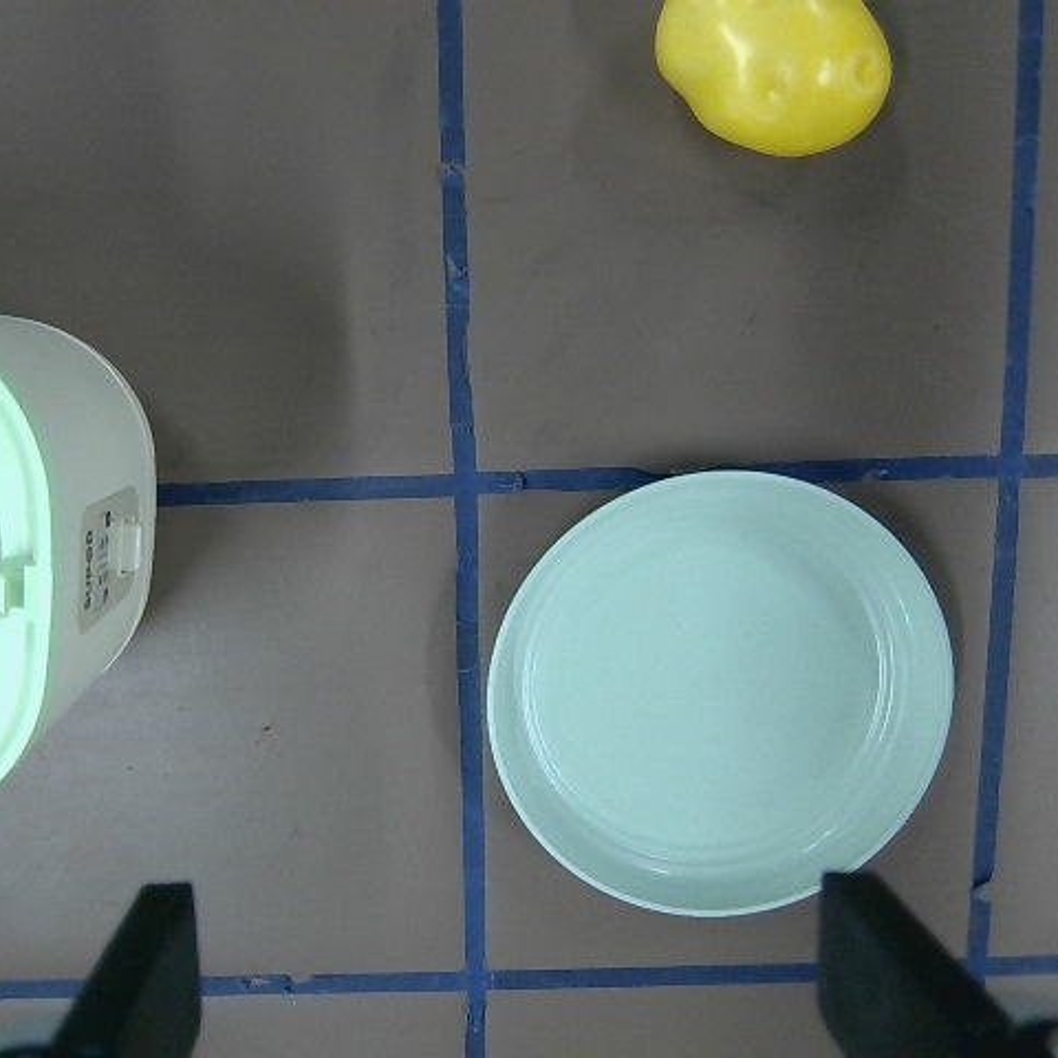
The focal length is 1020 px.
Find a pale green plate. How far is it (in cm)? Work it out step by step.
Pixel: (719, 691)
Edges: (488, 695), (955, 695)
Apparent size = 955 - 488 = 467 px
True size ≈ 20.4 cm
Depth = focal length × true size / apparent size = 1020 × 20.4 / 467 = 44.6 cm
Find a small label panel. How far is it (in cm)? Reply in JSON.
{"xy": [109, 563], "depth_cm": 35.5}
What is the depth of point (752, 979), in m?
0.489
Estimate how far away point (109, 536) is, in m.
0.353
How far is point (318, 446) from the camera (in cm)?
44.8
